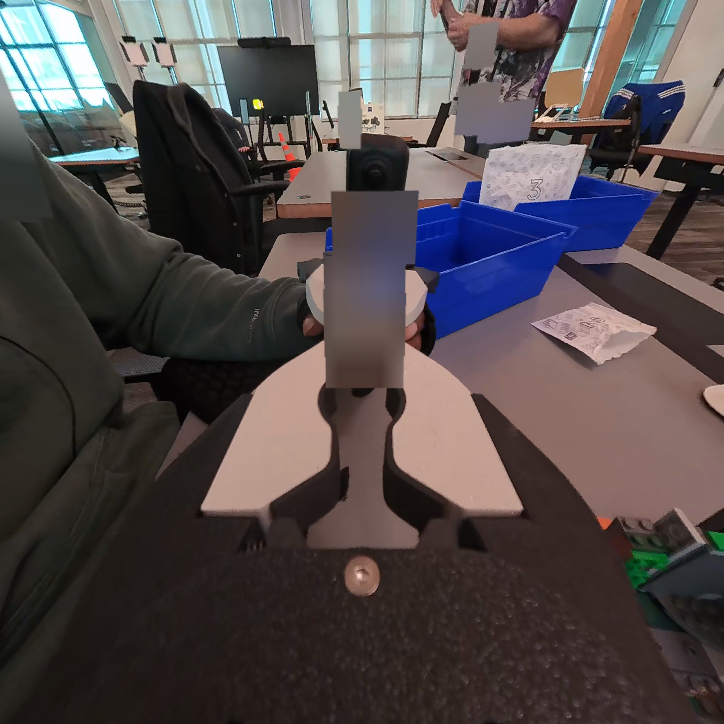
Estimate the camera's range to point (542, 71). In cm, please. 120 centimetres
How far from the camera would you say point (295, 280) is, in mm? 320 millimetres
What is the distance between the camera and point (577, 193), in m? 0.72 metres
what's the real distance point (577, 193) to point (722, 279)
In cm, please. 204 centimetres
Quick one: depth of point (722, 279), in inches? 73 inches
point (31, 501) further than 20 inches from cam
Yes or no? no
